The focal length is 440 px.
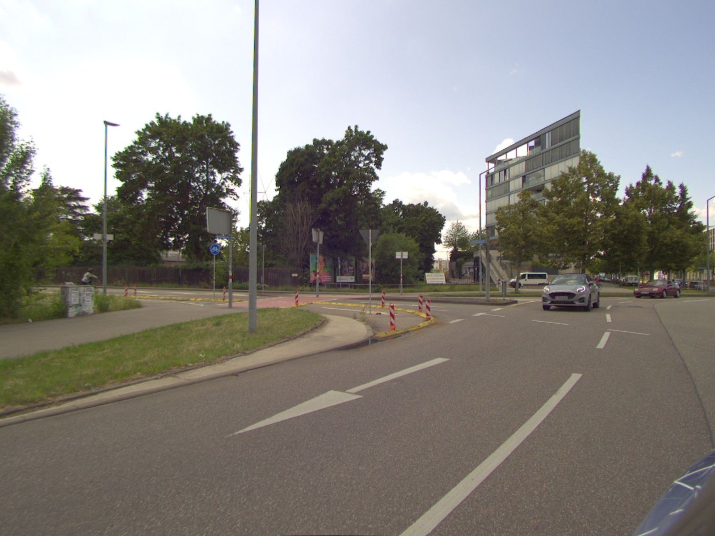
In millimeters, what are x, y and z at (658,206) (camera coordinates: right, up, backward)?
(29540, 5896, -45469)

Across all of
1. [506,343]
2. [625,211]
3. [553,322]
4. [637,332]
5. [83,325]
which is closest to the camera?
[506,343]

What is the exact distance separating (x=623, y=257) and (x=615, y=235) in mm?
1970

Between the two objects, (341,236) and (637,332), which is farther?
(341,236)

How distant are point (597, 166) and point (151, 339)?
44.7 m

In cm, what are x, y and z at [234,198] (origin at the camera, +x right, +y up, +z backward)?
(-1643, 894, -5793)

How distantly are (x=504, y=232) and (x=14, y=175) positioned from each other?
34.6 meters

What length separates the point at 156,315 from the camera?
15.7 m

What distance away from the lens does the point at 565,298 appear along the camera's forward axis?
18545 mm

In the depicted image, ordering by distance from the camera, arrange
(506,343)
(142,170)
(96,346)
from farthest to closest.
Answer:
1. (142,170)
2. (506,343)
3. (96,346)

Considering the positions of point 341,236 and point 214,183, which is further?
point 214,183

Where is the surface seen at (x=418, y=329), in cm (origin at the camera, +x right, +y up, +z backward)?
(162, -162, -1221)

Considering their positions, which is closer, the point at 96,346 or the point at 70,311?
the point at 96,346

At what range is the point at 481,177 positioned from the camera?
3642cm

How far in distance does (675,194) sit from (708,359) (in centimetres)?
4563

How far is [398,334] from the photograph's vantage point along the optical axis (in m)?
11.6

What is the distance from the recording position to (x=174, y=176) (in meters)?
47.7

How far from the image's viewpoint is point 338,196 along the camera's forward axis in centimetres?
4027

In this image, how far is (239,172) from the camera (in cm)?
5864

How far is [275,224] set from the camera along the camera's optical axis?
144 ft

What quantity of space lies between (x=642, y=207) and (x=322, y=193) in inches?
1279

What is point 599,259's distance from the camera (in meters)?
43.7

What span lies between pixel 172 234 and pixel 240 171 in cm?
1228
